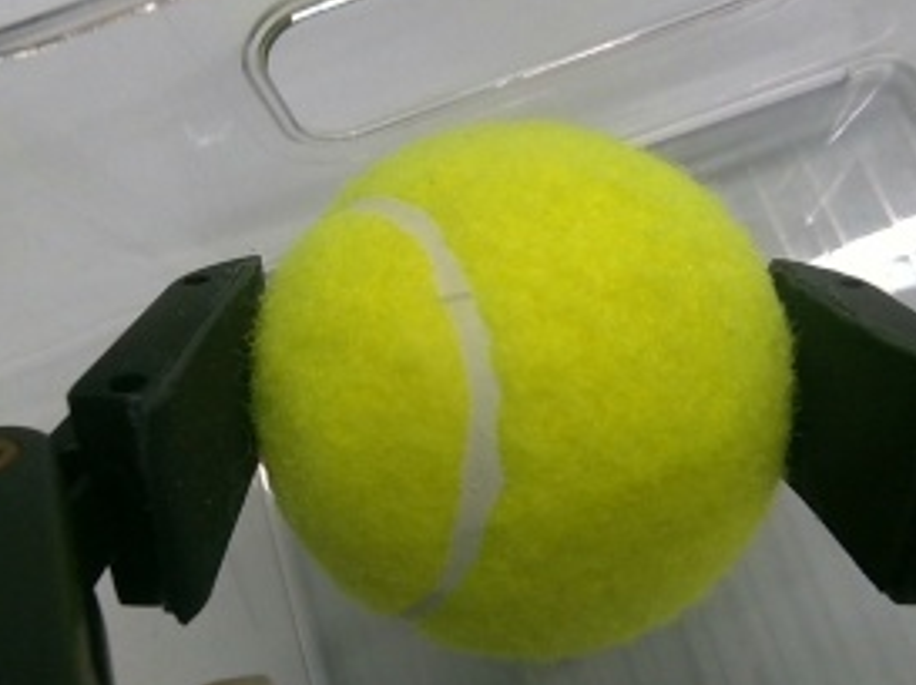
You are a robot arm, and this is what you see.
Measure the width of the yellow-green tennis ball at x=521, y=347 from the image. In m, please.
~0.069 metres
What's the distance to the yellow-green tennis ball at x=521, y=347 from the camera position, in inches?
~3.1 inches
